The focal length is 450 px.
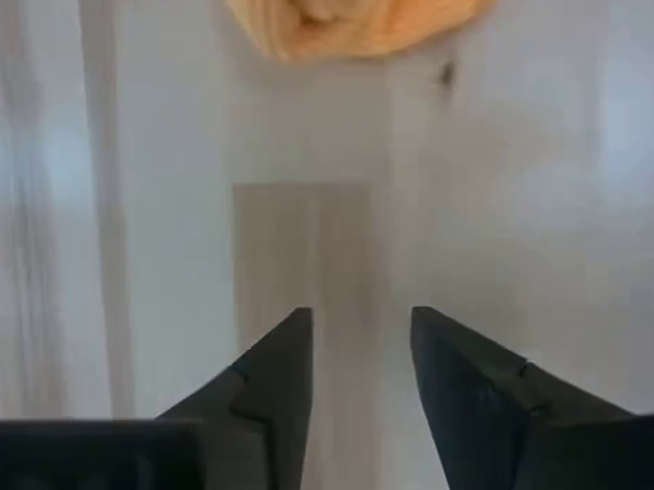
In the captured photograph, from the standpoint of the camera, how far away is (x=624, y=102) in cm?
10.5

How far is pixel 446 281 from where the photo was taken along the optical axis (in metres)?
0.119

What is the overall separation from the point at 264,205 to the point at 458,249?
5.4 centimetres

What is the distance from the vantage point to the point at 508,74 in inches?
4.33

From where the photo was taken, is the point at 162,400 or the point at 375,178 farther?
the point at 162,400

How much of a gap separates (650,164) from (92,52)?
154 mm

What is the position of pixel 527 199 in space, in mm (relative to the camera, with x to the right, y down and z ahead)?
(50, -11, 112)

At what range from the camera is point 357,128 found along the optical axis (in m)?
0.120

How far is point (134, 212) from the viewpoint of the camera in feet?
0.452

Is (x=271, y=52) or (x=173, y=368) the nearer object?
(x=271, y=52)

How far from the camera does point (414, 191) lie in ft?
0.388

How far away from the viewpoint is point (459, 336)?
87mm

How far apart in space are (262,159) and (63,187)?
0.068 meters

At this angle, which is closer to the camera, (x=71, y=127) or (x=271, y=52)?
(x=271, y=52)

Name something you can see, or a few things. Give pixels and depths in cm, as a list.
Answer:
- roll (352,25): 11.0 cm

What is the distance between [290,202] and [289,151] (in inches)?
0.56

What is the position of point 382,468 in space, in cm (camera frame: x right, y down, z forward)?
(1.6, 6.4, 12.9)

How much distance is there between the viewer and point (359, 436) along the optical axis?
0.427ft
